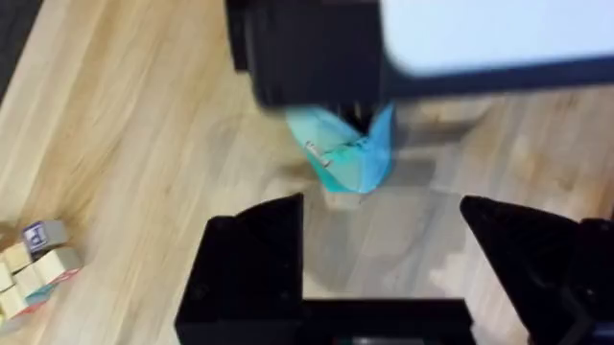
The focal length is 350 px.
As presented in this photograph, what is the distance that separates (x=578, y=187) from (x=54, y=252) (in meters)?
0.583

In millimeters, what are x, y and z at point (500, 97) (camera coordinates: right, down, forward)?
(216, -87, 384)

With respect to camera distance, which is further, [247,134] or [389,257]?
[247,134]

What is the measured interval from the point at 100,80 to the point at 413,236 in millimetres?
430

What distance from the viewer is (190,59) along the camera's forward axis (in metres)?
0.432

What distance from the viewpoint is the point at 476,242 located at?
14.75 inches

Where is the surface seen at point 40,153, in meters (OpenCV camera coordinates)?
(-0.339, -0.029, 0.449)

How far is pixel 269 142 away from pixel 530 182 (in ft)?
0.949

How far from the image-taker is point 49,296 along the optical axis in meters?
0.431

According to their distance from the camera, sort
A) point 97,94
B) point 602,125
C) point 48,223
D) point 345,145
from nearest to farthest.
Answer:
1. point 345,145
2. point 602,125
3. point 48,223
4. point 97,94

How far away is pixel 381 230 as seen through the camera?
388mm

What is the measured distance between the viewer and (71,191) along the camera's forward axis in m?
0.439

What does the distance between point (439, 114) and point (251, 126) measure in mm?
216

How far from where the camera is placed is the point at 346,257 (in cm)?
39.1

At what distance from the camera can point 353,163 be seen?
1.103ft

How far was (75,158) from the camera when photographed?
442 mm

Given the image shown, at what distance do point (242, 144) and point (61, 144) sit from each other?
23.7 cm

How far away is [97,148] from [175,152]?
0.104m

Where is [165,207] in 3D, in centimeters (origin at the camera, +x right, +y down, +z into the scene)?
(-16.7, 3.8, 42.2)

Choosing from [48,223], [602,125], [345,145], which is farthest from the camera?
[48,223]

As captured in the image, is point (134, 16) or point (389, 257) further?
point (134, 16)

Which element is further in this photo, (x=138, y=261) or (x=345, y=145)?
(x=138, y=261)

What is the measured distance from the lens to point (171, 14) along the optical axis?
44.0 centimetres
